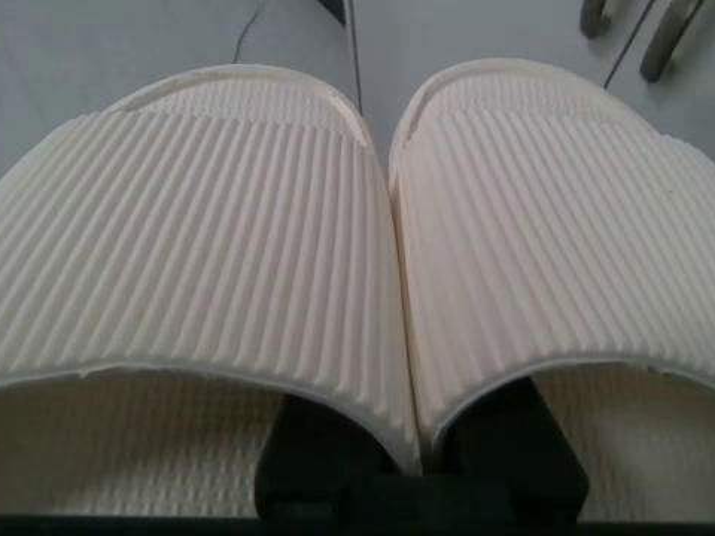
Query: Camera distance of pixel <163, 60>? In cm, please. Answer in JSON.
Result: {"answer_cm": 121.4}
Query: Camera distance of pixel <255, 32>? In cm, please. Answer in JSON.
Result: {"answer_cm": 119.5}
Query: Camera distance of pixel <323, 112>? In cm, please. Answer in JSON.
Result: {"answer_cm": 15.9}
